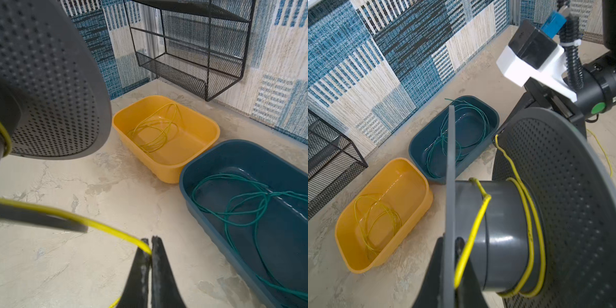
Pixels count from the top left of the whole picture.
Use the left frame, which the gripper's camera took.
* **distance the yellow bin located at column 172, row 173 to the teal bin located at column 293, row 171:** 18.4 centimeters
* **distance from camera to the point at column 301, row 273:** 23.4 centimeters
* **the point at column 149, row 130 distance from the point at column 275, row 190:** 31.1 centimeters
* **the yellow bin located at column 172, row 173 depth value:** 31.6 centimeters
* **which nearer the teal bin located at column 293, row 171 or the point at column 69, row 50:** the point at column 69, row 50
